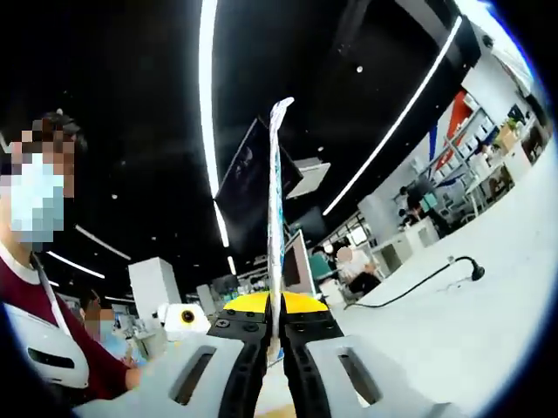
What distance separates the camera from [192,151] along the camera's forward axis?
239.4cm

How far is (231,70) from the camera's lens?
1.684m

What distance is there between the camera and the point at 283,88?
2143 millimetres

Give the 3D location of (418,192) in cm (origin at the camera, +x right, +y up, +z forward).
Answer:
(361.1, 45.2, 360.8)

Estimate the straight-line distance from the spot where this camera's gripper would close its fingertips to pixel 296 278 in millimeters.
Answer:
622

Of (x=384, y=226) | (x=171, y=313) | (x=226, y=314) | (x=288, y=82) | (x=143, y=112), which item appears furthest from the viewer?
(x=384, y=226)

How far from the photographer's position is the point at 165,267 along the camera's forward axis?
12.636 feet

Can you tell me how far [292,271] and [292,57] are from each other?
2409mm

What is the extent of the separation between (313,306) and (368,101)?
3.682m

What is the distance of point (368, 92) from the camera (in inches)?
96.87

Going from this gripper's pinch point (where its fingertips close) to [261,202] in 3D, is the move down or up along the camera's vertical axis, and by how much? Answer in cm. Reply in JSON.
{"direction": "up", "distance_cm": 8.7}

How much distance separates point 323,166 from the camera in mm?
3590

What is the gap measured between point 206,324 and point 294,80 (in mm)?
2706

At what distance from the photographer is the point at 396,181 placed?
4712 millimetres

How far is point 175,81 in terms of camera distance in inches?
58.04

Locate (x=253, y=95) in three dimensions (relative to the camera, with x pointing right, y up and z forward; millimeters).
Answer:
(-305, 1538, 2111)

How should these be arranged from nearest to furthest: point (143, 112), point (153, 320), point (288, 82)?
point (143, 112)
point (288, 82)
point (153, 320)

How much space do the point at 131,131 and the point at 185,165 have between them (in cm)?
105.1

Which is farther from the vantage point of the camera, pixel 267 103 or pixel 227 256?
pixel 227 256

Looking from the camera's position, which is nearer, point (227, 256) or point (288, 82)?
point (288, 82)

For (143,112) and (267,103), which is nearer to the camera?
(143,112)

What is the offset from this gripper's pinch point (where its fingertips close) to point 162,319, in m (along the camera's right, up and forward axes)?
(-0.193, -0.121, 0.087)

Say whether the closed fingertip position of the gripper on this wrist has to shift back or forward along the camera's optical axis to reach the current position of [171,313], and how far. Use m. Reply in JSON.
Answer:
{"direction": "forward", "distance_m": 0.087}

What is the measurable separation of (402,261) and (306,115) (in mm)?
3338

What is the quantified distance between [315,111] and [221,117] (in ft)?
4.910

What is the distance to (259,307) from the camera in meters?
0.088

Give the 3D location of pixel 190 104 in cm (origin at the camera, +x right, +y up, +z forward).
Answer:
(-105.0, 130.2, 181.1)
